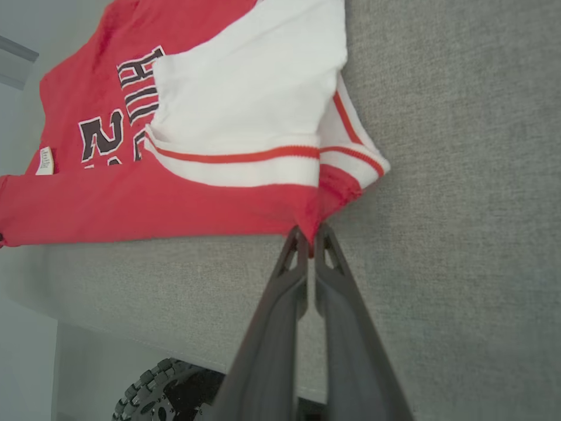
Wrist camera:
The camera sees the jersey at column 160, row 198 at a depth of 198 mm.
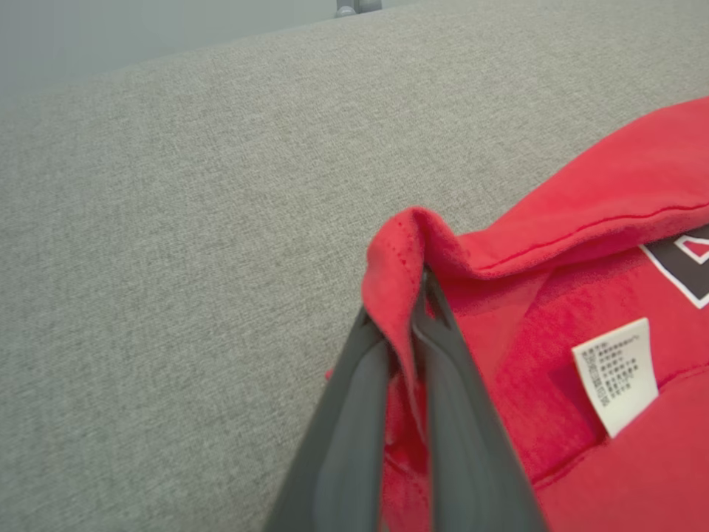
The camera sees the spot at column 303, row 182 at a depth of 171 mm.
